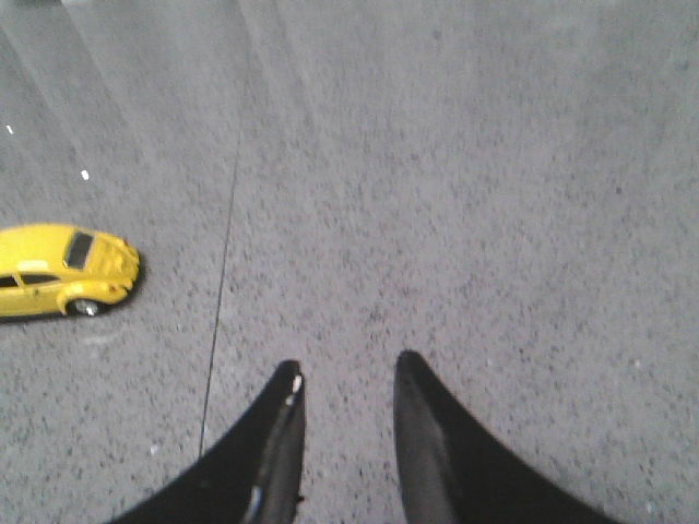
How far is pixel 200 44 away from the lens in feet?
1.667

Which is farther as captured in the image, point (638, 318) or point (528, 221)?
point (528, 221)

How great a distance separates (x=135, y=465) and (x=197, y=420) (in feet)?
0.100

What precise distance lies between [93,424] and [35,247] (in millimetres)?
99

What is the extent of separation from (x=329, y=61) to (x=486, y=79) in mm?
134

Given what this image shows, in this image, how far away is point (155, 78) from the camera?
47.2cm

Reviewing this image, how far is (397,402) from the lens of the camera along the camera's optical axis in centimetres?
10.9

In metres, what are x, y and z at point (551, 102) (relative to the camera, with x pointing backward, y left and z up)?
(-0.389, -0.147, 0.106)

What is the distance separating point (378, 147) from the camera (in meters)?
0.374

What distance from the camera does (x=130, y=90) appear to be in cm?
46.2

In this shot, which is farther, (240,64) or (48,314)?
(240,64)

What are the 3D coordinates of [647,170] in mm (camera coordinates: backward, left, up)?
(-331, -183, 48)

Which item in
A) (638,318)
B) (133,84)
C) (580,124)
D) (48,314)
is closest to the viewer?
(638,318)

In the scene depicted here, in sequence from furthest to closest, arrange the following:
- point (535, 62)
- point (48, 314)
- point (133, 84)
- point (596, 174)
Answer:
point (133, 84)
point (535, 62)
point (596, 174)
point (48, 314)

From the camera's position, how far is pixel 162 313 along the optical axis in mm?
295

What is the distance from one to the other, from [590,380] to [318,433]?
12.4cm

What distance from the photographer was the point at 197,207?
0.351m

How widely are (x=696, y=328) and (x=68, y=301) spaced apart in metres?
0.315

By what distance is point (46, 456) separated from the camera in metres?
0.246

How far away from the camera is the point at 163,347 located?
0.917 feet

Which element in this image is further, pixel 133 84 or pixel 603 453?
pixel 133 84

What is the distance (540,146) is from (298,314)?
19.7 cm

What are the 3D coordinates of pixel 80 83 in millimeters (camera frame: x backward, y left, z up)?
(-478, 234, 146)
